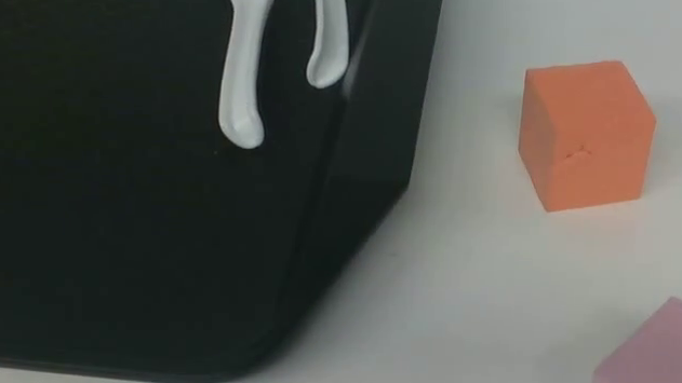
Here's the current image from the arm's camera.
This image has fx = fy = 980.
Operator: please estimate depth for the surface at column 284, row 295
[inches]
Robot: Roughly 12.0 in from the viewpoint.
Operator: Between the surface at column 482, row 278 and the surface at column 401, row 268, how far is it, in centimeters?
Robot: approx 2.7 cm
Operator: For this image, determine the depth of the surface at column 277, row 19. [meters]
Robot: Somewhere near 0.420 m.
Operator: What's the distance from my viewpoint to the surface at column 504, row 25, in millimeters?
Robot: Around 430 mm.
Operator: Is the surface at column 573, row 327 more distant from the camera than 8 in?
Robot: Yes
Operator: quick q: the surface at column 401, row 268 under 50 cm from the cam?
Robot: Yes
